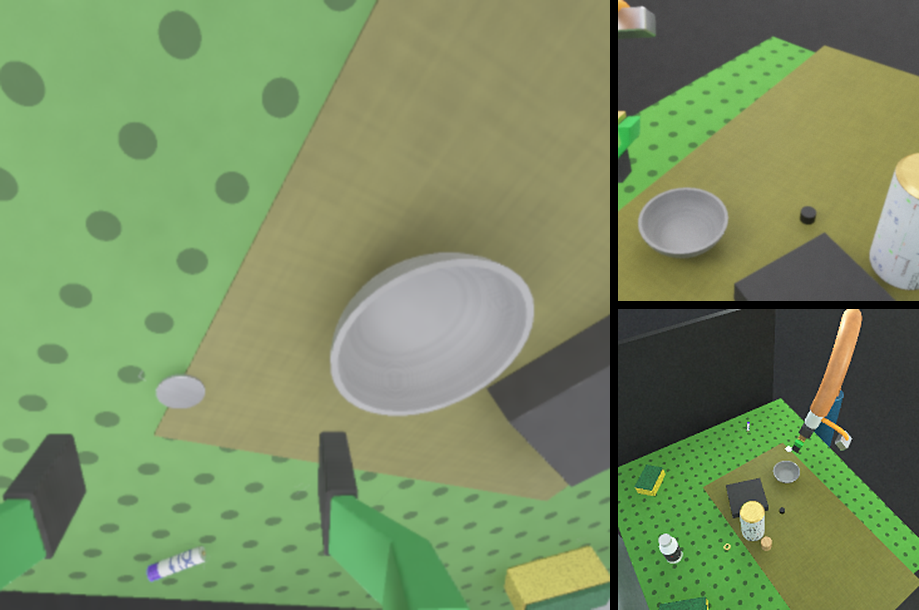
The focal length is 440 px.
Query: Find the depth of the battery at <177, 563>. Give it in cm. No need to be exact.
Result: Approximately 31 cm.
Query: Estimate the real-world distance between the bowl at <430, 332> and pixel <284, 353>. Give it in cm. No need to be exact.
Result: That's roughly 7 cm.
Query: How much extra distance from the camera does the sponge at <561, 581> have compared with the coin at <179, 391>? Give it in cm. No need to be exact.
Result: By about 23 cm.
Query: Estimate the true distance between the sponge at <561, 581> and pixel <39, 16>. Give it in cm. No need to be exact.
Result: The distance is about 58 cm.
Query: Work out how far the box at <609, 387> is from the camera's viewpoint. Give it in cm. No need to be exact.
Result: Somewhere near 24 cm.
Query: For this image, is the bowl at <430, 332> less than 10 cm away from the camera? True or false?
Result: false
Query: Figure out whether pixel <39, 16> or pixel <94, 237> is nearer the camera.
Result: Pretty sure it's pixel <39, 16>.
